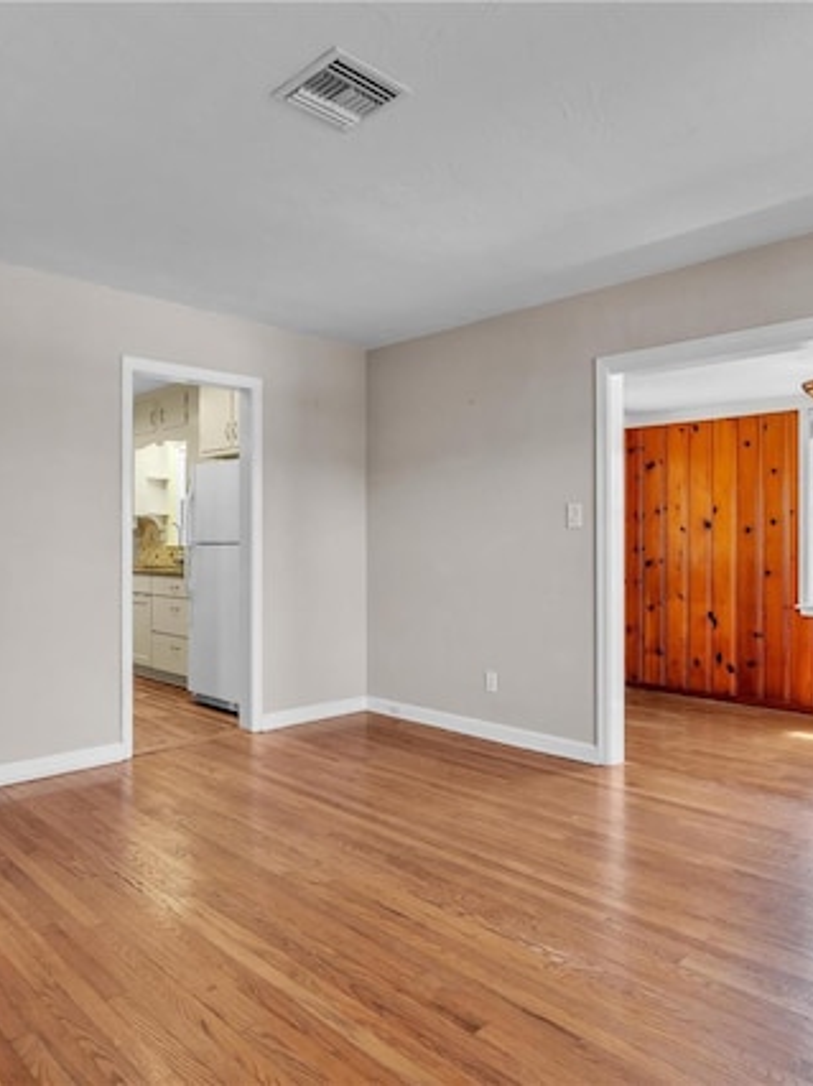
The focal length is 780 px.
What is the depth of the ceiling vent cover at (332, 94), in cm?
228.9
